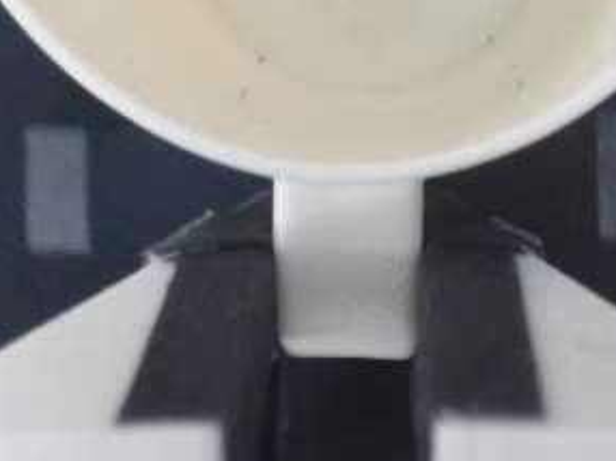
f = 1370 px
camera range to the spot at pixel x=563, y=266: 0.212 metres
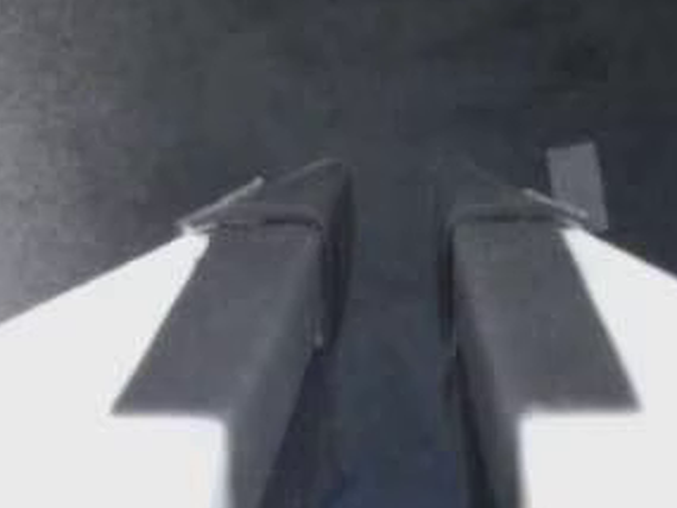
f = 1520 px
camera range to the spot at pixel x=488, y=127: 0.314 metres
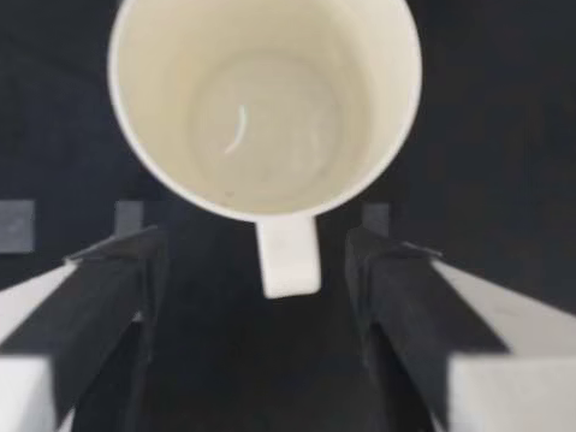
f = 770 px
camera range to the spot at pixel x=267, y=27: 0.257 metres
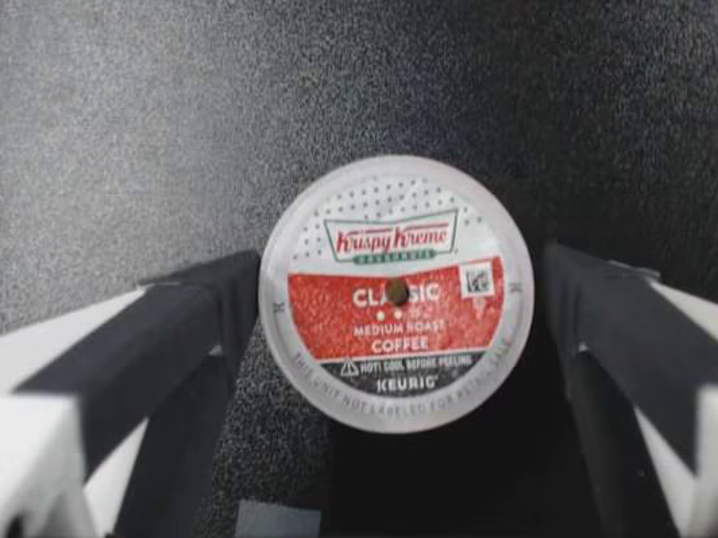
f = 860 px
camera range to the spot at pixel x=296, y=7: 0.200 metres
